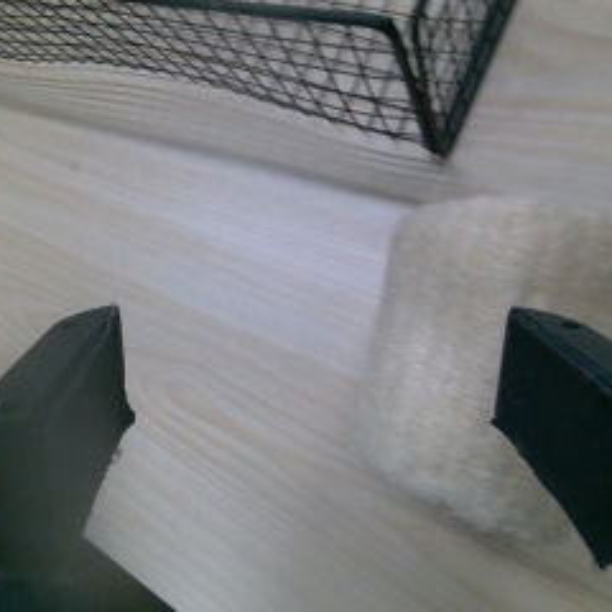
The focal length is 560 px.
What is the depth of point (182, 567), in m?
0.218
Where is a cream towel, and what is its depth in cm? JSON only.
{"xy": [490, 253], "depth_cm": 14.0}
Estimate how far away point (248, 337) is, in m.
0.226
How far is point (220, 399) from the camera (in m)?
0.226
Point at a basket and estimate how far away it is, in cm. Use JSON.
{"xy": [373, 65], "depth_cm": 22.8}
